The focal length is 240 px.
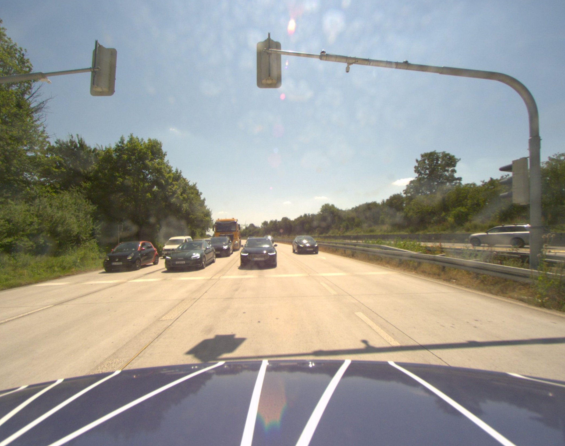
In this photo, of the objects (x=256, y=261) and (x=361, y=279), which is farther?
(x=256, y=261)

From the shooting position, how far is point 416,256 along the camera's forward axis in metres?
10.3

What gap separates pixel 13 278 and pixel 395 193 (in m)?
47.1

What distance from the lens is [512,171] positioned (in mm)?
6717

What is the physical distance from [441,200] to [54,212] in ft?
140

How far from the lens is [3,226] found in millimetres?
10834

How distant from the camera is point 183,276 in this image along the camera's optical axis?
10.5 meters

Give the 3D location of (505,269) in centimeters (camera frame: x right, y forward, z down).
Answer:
(624, 733, 136)

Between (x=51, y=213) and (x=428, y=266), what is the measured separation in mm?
20763

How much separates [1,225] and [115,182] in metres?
12.8

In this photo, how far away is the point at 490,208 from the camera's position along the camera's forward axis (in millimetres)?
29163

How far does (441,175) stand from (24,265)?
48.8 meters

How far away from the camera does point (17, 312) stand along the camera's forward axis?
5533mm

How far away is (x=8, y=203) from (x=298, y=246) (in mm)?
18150

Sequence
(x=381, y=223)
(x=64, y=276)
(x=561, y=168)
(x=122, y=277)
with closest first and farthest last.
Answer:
(x=122, y=277) < (x=64, y=276) < (x=561, y=168) < (x=381, y=223)

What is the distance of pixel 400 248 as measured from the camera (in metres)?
12.6

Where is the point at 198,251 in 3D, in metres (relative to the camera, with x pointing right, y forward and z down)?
(-4.35, 12.10, 1.49)

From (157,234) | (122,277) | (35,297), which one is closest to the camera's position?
(35,297)

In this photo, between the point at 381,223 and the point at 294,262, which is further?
the point at 381,223

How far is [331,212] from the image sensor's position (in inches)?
2860

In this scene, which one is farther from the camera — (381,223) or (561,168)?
(381,223)

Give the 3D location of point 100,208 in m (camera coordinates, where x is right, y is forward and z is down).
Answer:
(-16.94, 21.66, -1.32)

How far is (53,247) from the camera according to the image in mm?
14842
